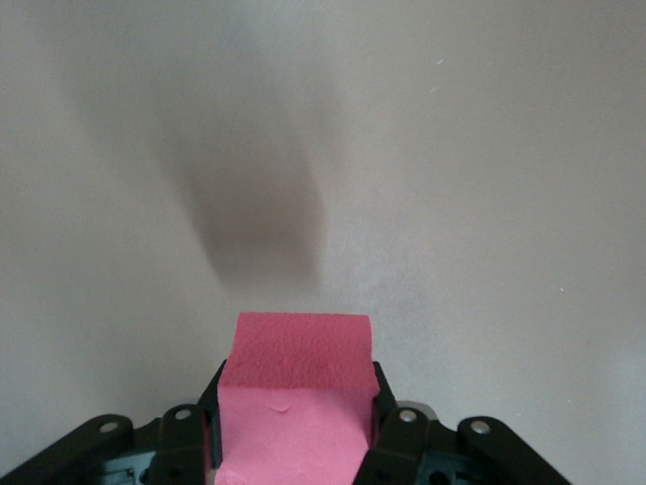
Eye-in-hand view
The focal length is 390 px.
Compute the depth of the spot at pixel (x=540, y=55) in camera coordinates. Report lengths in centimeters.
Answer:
approx. 22.1 cm
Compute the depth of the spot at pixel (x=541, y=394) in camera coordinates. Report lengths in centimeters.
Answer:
approx. 29.8 cm
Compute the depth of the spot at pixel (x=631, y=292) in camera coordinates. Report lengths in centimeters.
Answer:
approx. 27.4 cm
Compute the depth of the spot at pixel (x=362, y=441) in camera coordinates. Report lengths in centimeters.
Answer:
approx. 12.8 cm
